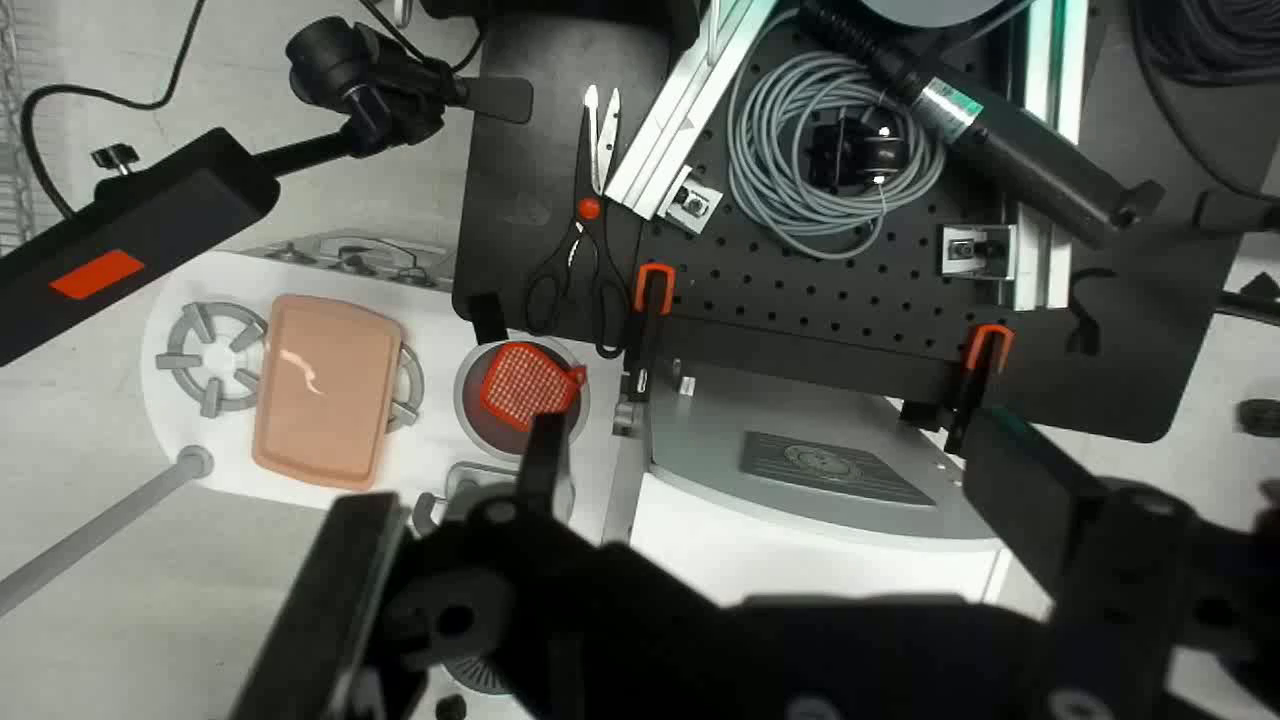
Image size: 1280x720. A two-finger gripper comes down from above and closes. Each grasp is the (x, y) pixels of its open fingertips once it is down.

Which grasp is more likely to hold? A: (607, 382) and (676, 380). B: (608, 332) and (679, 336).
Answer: B

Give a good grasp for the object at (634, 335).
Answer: [[608, 329], [679, 341]]

